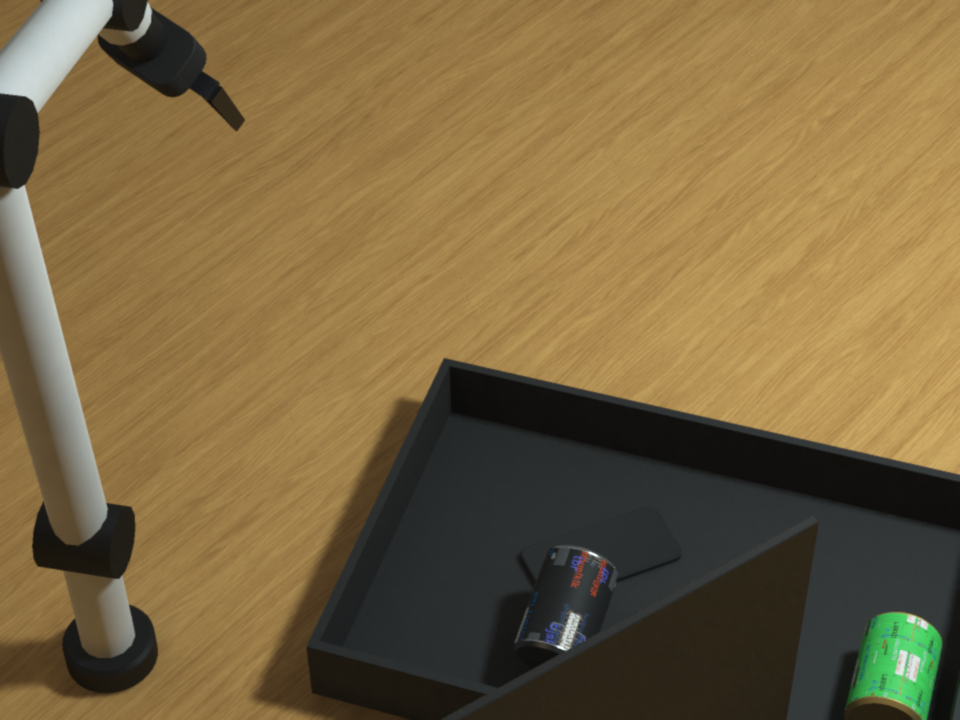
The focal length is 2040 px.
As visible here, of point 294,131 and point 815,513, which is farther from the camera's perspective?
point 294,131

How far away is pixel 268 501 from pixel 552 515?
0.299 m

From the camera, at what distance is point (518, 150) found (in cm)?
254.7

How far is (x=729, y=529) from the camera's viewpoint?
2.110 m

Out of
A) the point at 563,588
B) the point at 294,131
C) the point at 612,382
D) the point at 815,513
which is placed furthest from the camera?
the point at 294,131

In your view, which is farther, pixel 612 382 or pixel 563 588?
pixel 612 382

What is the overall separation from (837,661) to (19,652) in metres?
0.802

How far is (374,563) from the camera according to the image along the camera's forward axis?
205.9 cm

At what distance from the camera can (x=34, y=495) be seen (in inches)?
84.96

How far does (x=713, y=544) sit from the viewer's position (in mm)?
2096

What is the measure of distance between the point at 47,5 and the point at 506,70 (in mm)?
1073

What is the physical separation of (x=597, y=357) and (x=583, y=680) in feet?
2.765

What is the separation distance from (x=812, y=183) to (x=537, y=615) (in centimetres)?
80.0

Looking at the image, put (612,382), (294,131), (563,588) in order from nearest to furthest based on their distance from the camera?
(563,588) → (612,382) → (294,131)

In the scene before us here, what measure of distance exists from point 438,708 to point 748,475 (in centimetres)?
44.4

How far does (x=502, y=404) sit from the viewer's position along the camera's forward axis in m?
2.196

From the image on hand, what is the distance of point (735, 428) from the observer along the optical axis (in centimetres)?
211.2

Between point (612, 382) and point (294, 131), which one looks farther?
point (294, 131)

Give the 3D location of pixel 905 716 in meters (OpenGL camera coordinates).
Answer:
(0.390, -0.327, -1.874)

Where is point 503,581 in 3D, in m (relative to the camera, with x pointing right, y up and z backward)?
(0.024, -0.224, -2.066)

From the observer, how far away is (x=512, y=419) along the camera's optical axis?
2208 mm

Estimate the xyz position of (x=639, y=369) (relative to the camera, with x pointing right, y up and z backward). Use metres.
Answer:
(0.178, -0.011, -2.278)

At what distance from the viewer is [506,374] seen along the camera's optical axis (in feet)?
7.120
